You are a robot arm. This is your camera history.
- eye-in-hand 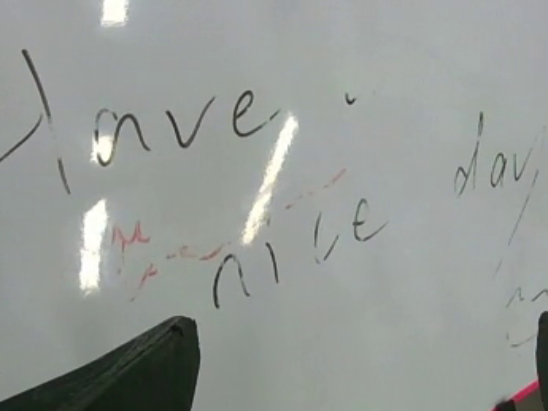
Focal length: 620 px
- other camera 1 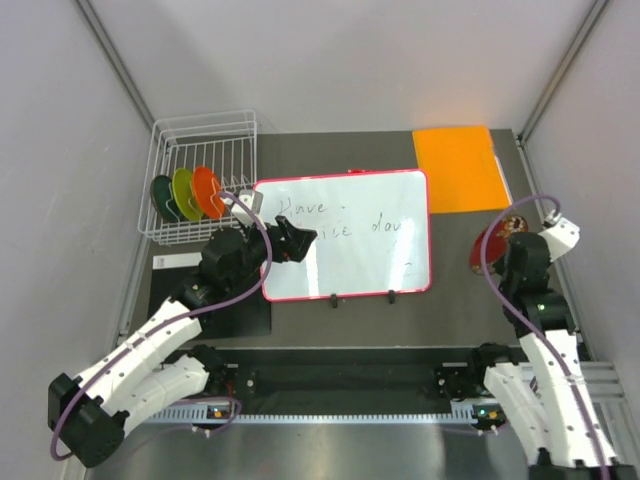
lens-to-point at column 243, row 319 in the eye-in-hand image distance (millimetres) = 269
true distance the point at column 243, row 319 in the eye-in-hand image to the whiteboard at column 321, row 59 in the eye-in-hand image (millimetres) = 116
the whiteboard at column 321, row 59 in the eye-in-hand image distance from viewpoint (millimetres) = 269
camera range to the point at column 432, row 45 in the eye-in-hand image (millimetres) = 302
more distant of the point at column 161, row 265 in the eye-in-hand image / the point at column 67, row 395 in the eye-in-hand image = point at column 161, row 265 in the eye-in-hand image
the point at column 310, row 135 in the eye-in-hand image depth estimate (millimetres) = 273
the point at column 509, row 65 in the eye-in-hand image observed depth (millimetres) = 335
